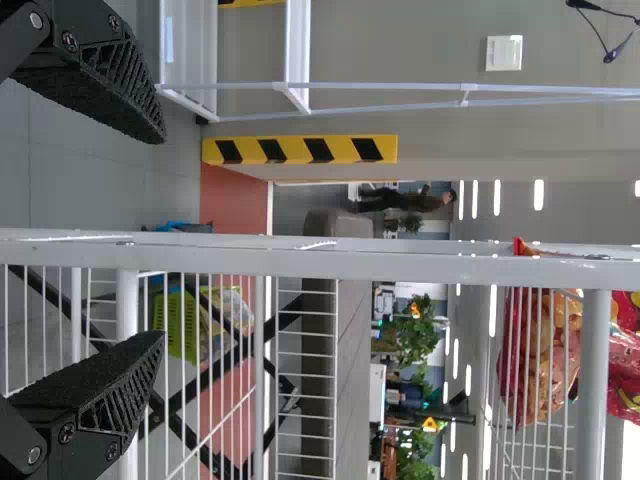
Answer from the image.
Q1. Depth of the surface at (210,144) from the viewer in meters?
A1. 1.64 m

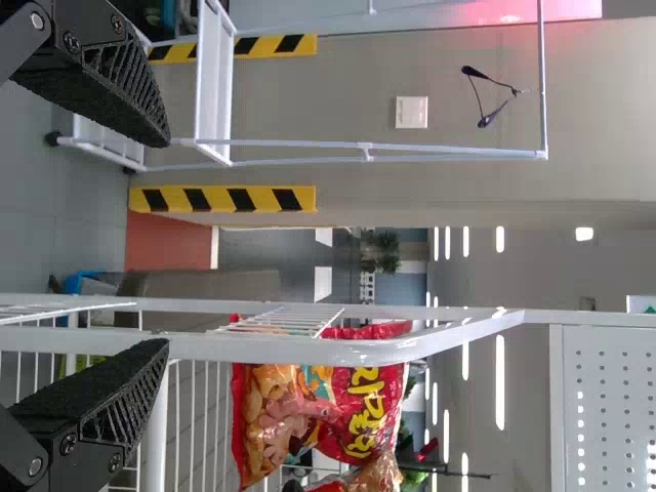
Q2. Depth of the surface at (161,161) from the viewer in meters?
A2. 1.67 m

